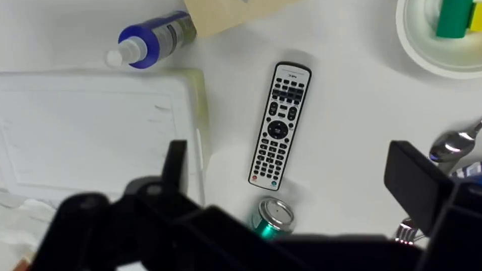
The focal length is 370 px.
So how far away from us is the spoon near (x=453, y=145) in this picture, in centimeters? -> It's about 49.9cm away.
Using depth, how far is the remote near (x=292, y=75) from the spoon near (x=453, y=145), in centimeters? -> My estimate is 23.6cm.
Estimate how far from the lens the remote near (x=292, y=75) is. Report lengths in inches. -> Roughly 19.9in from the viewpoint.
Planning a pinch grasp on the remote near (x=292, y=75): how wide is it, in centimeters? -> I'd estimate 4.9cm.
